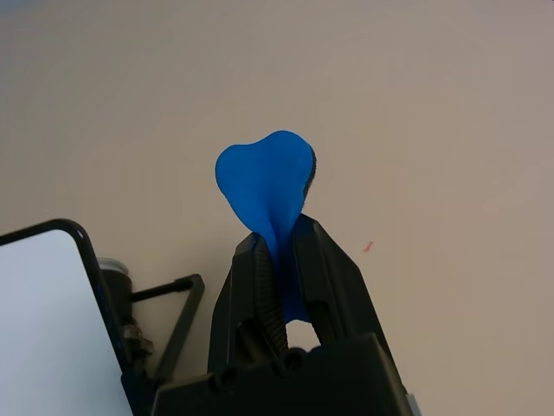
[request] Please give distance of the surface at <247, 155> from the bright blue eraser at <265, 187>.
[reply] 1.4 cm
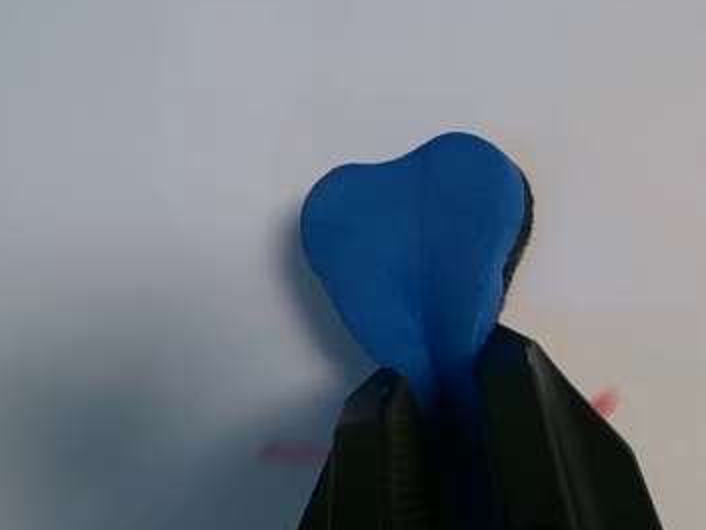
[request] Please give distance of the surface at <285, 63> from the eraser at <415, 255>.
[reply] 7.0 cm
